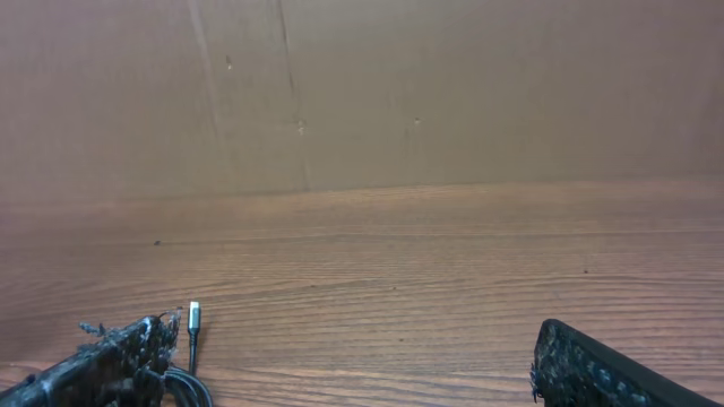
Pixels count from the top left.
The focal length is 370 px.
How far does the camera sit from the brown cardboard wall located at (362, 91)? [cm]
57.7
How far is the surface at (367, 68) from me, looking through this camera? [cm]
56.3
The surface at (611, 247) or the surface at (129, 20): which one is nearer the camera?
surface at (611, 247)
